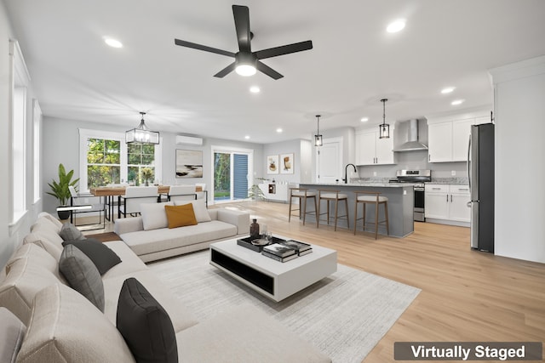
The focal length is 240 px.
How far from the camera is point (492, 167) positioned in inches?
135

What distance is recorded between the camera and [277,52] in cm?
219

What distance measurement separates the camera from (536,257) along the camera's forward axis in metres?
3.03

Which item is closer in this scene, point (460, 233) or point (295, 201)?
point (460, 233)

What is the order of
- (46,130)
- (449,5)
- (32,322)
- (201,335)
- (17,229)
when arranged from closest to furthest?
1. (32,322)
2. (201,335)
3. (449,5)
4. (17,229)
5. (46,130)

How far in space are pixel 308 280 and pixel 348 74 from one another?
9.33 feet

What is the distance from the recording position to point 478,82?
3662 millimetres

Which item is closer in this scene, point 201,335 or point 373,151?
point 201,335

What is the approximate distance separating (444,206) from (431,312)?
4270 mm

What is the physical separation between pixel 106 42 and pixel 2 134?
1361 millimetres

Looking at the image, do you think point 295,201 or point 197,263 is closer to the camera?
point 197,263

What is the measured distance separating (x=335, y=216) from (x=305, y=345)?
366cm

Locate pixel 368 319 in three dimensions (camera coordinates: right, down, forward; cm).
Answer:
(76, 109, 188)

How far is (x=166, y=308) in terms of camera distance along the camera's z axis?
1377mm

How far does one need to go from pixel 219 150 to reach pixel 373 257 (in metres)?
7.05

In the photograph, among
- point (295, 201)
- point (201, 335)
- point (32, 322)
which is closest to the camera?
point (32, 322)

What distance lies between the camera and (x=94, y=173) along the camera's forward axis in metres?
6.39

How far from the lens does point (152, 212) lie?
3.30 metres

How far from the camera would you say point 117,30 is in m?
2.39

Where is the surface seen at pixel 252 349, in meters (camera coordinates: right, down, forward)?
(-0.09, 0.72, 1.01)

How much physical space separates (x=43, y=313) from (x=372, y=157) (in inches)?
275

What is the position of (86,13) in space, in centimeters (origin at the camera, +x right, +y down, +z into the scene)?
(-167, -152, 214)

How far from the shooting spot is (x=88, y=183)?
631 centimetres
